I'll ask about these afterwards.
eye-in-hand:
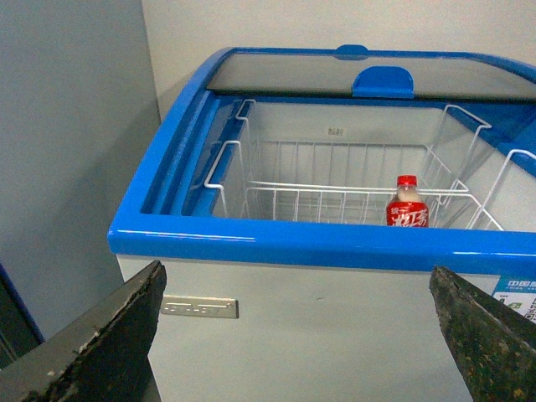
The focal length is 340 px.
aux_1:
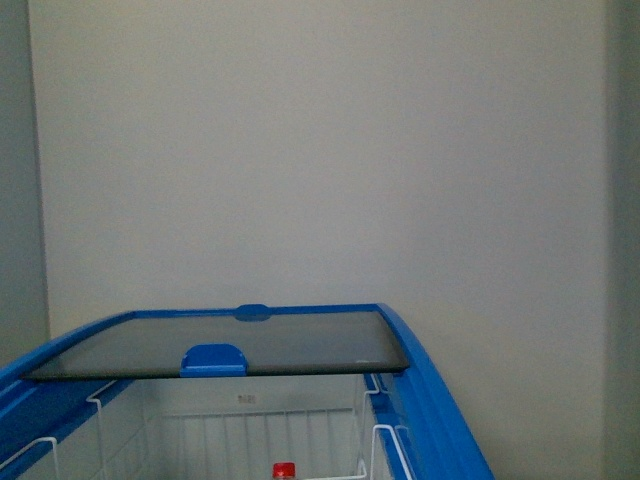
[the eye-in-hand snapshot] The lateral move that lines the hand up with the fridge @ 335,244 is four centimetres right.
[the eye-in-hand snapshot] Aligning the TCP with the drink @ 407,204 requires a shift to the right.
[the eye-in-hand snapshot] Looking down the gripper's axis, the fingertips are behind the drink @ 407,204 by thirty-two centimetres.
